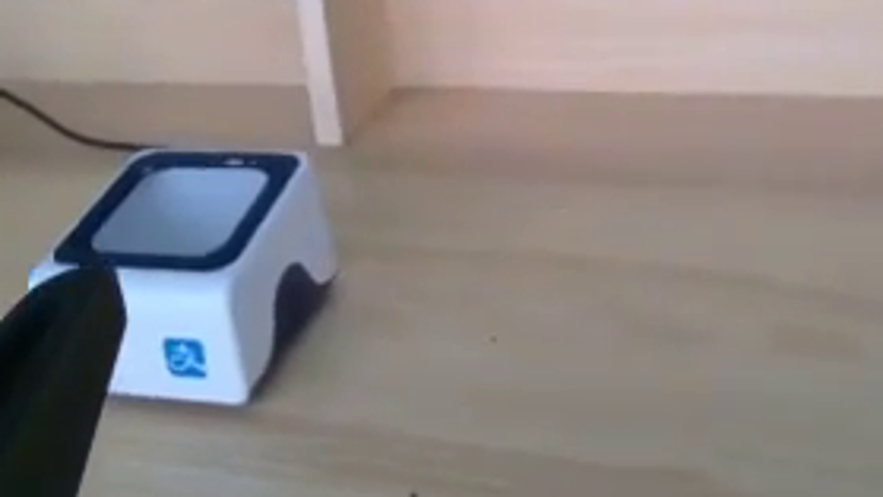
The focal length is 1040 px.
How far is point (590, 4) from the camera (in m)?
0.663
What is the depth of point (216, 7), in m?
0.742
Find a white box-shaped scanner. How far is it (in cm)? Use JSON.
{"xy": [210, 235], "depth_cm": 43.6}
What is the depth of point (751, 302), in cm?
46.1
